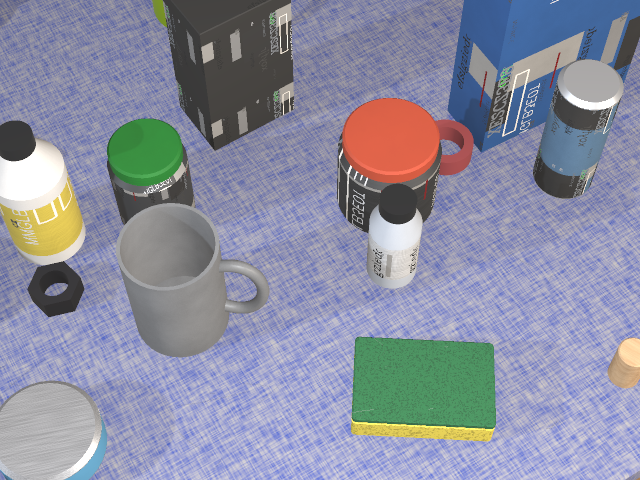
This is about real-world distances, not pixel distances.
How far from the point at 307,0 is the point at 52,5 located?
25.6 centimetres

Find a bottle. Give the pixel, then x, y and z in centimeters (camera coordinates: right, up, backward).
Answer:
(37, 197), at (-22.3, 3.4, -89.2)

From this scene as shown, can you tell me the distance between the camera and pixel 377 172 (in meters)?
0.911

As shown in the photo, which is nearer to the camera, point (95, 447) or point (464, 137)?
point (95, 447)

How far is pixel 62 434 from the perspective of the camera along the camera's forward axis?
2.798 ft

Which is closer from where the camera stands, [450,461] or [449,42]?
[450,461]

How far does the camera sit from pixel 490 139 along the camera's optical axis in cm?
102.6

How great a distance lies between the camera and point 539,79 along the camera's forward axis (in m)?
0.988

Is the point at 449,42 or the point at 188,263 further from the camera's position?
the point at 449,42

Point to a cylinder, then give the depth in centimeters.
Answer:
[626, 364], 87.9 centimeters

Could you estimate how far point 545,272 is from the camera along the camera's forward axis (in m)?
0.969

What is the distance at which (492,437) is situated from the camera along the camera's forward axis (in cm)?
88.9

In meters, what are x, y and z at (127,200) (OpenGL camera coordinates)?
(-0.159, 0.033, -0.935)

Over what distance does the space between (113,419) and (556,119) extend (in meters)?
0.434

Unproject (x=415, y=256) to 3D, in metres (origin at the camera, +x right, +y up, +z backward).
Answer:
(0.079, -0.014, -0.934)

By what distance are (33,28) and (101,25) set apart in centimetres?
6.7

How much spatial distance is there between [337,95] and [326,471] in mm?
374

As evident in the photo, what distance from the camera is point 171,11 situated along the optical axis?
940 mm

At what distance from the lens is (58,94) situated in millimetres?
1075
